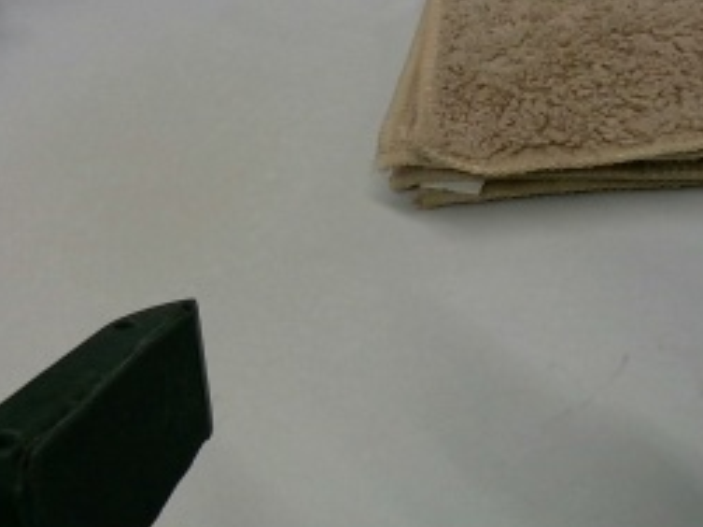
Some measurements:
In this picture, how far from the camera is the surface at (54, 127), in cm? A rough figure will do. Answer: 29
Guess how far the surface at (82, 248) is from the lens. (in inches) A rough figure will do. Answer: 9
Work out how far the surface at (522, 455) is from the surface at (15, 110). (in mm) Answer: 288
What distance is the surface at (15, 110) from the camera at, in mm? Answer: 313
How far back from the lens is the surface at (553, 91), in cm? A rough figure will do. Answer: 18
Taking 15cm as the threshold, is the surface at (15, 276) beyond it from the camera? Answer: Yes.
